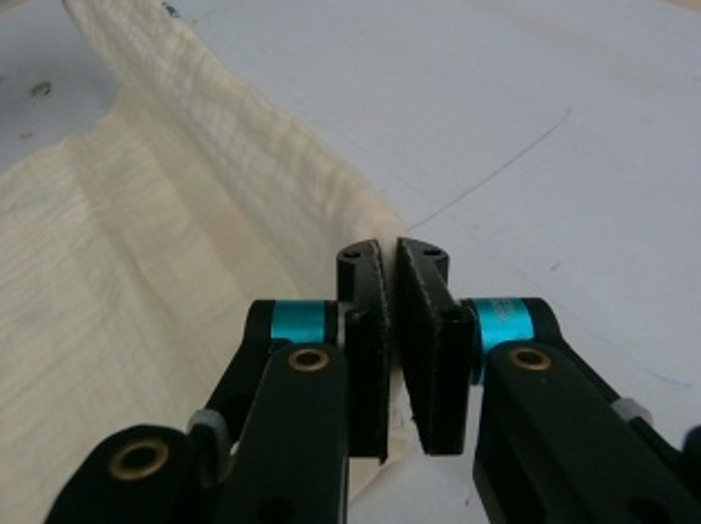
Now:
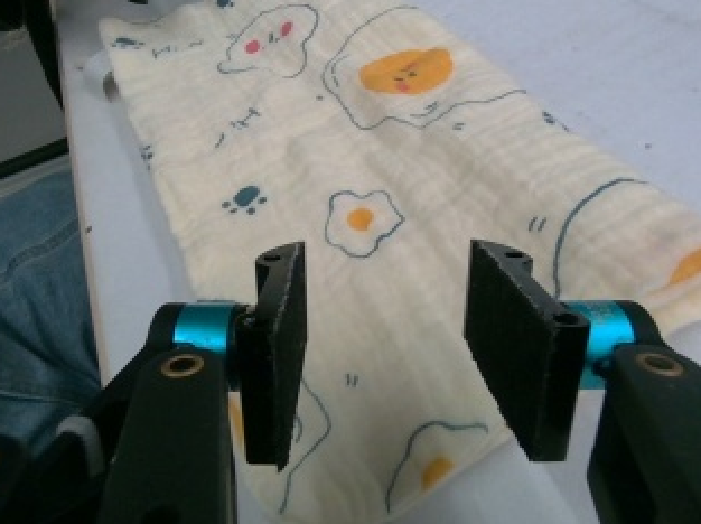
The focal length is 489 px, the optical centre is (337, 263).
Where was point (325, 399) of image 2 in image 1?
out of view
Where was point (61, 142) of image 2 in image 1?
out of view
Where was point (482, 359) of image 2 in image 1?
on the gripper
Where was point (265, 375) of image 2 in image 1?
on the gripper
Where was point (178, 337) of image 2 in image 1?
on the gripper
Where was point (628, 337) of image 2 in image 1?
on the gripper
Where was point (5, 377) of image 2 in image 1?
out of view
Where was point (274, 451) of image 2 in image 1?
on the gripper
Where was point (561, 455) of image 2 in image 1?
on the gripper
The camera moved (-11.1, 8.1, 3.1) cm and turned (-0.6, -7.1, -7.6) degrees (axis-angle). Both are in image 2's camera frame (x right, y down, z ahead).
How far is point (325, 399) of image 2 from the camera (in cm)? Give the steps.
Match in image 1: out of view, so can't triangulate
Depth by eye: about 13.6 cm
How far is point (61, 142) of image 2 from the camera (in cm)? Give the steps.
Match in image 1: out of view, so can't triangulate
Depth by eye: about 142.5 cm
